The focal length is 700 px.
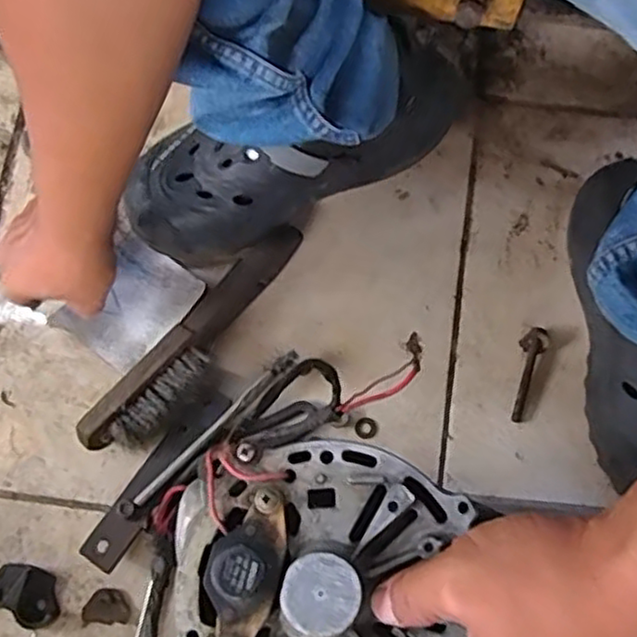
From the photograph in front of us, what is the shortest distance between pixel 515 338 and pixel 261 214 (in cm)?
23.4

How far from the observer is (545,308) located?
58.8 centimetres

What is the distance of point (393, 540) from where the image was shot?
1.002 feet

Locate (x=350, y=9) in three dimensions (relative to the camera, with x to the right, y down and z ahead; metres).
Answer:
(0.021, -0.198, 0.463)

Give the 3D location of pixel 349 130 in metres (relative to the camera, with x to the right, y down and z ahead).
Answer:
(0.021, -0.126, 0.480)

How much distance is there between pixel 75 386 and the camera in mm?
572

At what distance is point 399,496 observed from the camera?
12.11 inches

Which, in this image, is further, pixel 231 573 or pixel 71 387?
pixel 71 387

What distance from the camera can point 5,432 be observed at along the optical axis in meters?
0.563

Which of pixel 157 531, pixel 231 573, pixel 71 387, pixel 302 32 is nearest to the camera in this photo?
pixel 231 573

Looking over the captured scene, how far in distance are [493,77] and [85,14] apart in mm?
452

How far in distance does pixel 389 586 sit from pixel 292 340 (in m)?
0.315

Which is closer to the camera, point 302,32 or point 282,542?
point 282,542

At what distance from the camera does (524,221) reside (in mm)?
611

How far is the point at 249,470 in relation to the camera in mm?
321

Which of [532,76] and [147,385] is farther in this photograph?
[532,76]

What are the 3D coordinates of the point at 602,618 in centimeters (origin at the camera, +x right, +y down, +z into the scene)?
(9.8, 10.4, 23.2)

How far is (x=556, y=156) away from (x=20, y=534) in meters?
0.552

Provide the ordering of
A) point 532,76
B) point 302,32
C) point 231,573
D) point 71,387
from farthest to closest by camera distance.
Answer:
point 532,76
point 71,387
point 302,32
point 231,573

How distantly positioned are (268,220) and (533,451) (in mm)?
286

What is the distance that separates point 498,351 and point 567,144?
204 mm

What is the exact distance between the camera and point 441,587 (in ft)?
0.816

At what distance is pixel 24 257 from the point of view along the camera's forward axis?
471 millimetres
